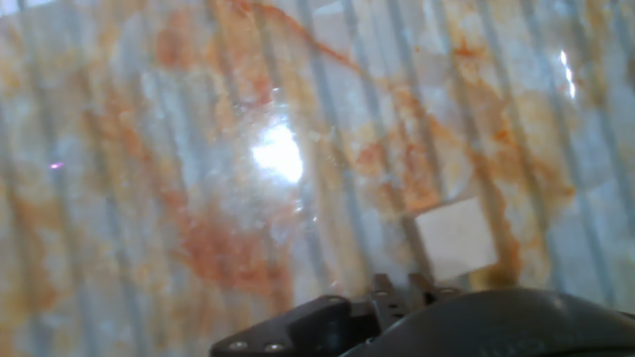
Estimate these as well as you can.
Quick one: is the small block @ (455, 236) under 0.1 m wide?
Answer:
Yes
Tell me how far into the scene the small block @ (455, 236) sits, measured from the camera. [m]
Answer:
0.385 m
